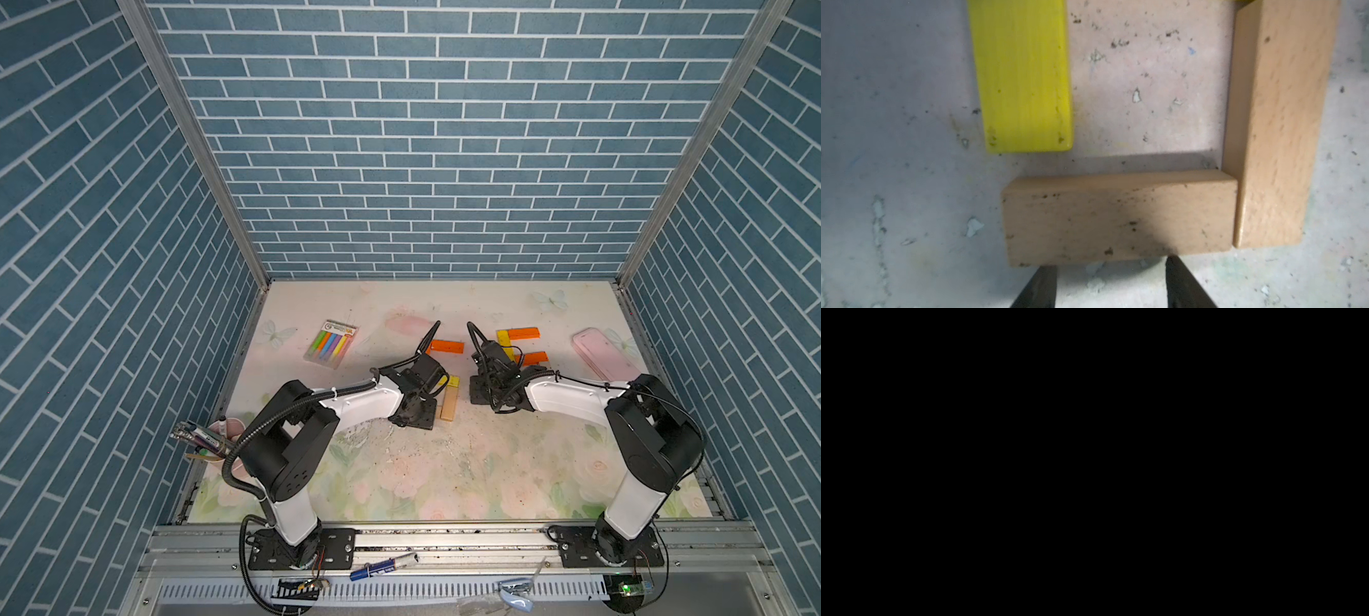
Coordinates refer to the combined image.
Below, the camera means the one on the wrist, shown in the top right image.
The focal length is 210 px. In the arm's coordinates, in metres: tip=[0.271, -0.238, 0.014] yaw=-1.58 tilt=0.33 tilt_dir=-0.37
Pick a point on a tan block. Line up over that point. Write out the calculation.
Tan block: at (1117, 216)
Spot straight below the gripper: (1112, 255)
Offset right in the picture ≈ 0.001 m
Offset up in the picture ≈ 0.024 m
Picture right, in the arm's axes = (cos(yaw), sin(yaw)) = (cos(-1.58), sin(-1.58)) = (-0.009, -1.000)
Picture up, in the arm's axes = (-sin(yaw), cos(yaw)) = (1.000, -0.009)
Move = offset right × picture right + offset up × picture up = 0.001 × (-0.009, -1.000) + 0.024 × (1.000, -0.009) = (0.024, -0.001) m
Target = tip + move = (0.271, -0.238) + (0.024, -0.001) = (0.295, -0.239) m
Length of the move = √(0.024² + (-0.001)²) = 0.024 m
Lined up to begin with (within 0.02 m)? 0.024 ≥ 0.02, so no
